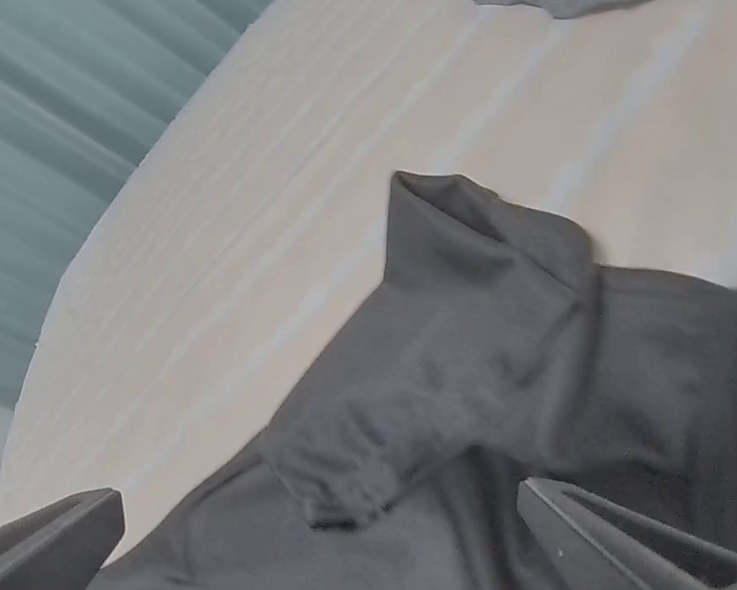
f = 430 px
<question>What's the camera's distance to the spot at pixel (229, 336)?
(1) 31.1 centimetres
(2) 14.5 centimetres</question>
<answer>1</answer>
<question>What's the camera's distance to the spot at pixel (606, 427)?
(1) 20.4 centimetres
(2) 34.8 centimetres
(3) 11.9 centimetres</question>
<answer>3</answer>
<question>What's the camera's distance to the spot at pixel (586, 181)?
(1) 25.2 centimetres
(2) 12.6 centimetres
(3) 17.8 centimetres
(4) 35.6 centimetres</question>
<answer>3</answer>
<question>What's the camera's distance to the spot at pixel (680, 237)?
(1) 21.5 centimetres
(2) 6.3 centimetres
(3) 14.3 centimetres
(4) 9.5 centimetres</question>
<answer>3</answer>
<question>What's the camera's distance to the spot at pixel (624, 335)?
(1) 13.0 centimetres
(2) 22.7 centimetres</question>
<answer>1</answer>
